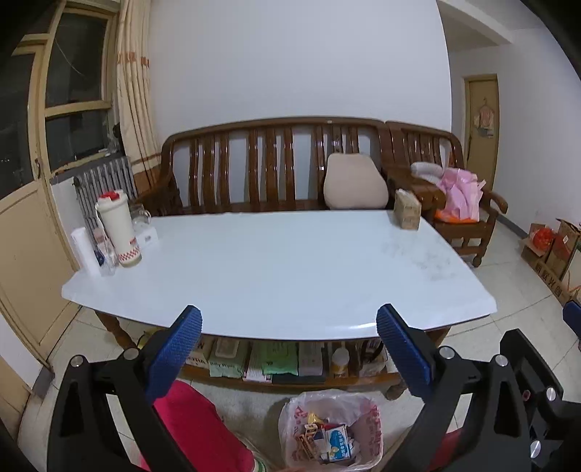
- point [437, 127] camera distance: 131 centimeters.
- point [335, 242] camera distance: 53 centimeters.
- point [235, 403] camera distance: 62 centimeters.
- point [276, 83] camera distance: 125 centimeters.
